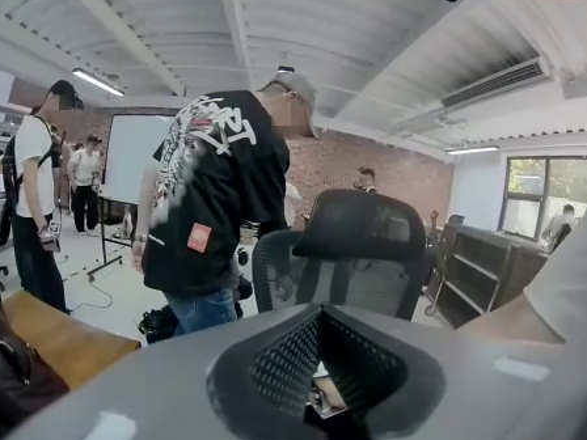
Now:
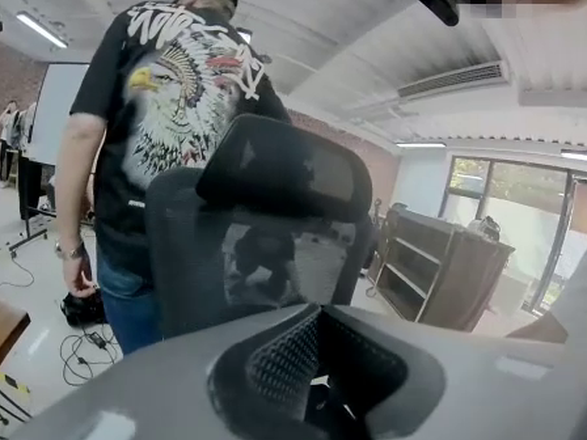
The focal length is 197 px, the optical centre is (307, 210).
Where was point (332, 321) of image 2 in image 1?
on the gripper
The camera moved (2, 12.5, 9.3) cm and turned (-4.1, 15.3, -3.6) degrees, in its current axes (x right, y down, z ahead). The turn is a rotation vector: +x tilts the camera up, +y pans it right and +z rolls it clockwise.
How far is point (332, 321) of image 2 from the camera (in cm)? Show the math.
Same point in image 1: it moves with the camera, so can't triangulate
Estimated depth: about 9.3 cm
